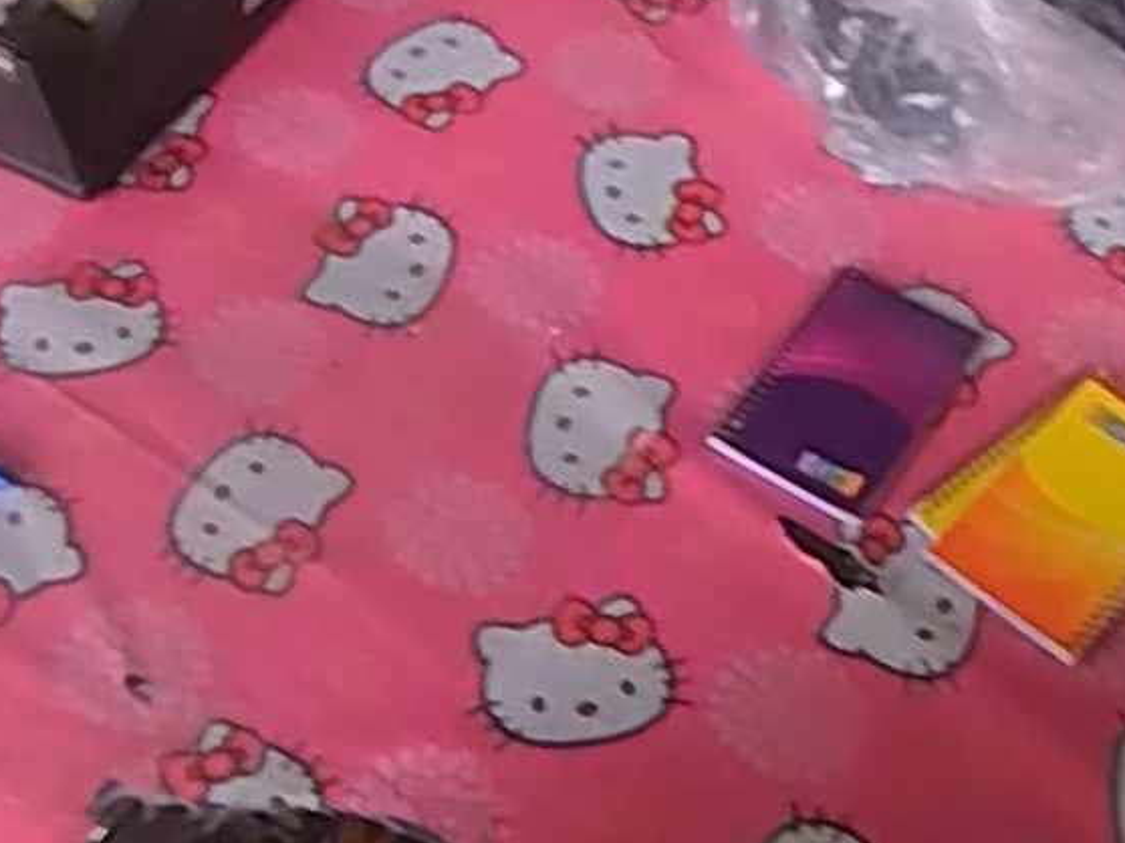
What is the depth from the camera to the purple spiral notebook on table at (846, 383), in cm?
77.5
